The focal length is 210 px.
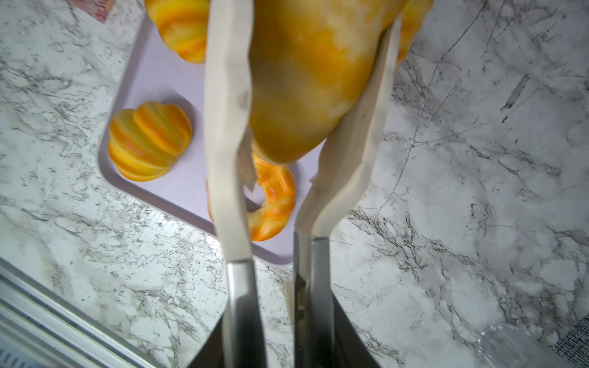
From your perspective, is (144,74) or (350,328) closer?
(350,328)

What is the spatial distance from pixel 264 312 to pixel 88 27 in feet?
1.266

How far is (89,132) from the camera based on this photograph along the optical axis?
247 millimetres

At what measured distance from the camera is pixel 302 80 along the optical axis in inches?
3.02

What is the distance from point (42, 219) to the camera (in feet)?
0.852

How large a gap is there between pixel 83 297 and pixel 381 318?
1.320 feet

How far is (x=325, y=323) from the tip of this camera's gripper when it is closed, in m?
0.035

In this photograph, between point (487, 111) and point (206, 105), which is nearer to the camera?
point (206, 105)

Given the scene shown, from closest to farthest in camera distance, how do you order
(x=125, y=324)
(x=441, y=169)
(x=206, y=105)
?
(x=206, y=105) → (x=441, y=169) → (x=125, y=324)

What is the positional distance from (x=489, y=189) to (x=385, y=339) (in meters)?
0.233

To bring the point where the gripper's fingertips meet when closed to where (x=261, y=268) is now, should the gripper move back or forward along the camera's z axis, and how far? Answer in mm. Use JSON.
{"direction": "forward", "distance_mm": 178}

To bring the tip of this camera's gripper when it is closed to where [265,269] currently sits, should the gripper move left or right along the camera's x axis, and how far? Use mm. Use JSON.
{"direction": "left", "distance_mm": 26}

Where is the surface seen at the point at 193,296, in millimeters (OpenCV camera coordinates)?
(-124, 150, 276)

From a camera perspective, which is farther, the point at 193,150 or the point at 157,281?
the point at 157,281

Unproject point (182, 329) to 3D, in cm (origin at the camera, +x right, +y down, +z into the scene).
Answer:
(-14.1, 19.6, 28.2)

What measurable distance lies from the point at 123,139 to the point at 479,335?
501 mm

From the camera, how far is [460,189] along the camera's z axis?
26.1cm

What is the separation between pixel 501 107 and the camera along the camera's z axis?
9.78 inches

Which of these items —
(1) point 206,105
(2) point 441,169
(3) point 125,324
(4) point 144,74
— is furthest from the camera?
(3) point 125,324

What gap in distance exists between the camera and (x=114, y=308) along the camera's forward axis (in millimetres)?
277

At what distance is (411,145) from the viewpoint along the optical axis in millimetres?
253

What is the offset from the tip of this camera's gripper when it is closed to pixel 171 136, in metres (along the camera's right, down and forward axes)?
(-0.120, -0.091, 0.123)

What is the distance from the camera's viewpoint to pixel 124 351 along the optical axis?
0.937 ft

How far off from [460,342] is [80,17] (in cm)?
61.6

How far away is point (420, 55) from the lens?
23.9cm

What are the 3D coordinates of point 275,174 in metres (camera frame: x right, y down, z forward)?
(-0.011, -0.002, 0.233)

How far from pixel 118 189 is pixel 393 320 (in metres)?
0.388
